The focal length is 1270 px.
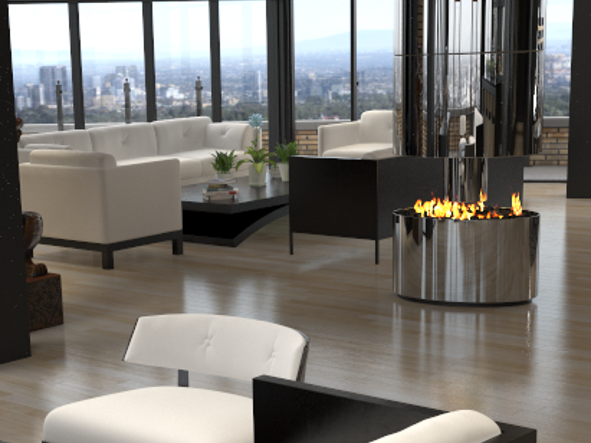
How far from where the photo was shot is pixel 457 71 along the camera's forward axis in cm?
759

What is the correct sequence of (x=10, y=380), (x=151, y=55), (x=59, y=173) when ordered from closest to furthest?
(x=10, y=380)
(x=59, y=173)
(x=151, y=55)

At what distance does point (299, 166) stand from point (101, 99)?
3525 mm

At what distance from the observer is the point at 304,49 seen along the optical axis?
14.5 m

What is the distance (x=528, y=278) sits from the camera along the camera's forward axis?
25.5 feet

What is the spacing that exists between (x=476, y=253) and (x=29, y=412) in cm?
311

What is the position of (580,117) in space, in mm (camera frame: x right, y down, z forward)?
(2625, -948, 12433)

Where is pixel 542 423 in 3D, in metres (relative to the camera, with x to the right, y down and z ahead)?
(1.04, 0.86, 5.46)

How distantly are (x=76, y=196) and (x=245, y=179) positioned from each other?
2719 mm

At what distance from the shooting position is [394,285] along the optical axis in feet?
26.5

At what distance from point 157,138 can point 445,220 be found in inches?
213

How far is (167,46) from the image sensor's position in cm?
1313

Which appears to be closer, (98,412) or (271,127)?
(98,412)

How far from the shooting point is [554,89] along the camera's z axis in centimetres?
1374

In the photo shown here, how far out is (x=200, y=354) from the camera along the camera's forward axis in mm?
4525

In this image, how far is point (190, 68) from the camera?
13416 mm

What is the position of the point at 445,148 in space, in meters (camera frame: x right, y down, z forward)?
(0.86, -0.42, 7.69)

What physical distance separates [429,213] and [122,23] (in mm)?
5626

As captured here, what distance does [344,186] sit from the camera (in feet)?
30.8

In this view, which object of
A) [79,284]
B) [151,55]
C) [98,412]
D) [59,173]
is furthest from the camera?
[151,55]

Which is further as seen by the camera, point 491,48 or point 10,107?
point 491,48

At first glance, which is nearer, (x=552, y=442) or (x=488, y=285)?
(x=552, y=442)

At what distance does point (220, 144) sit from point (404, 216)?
5260 millimetres
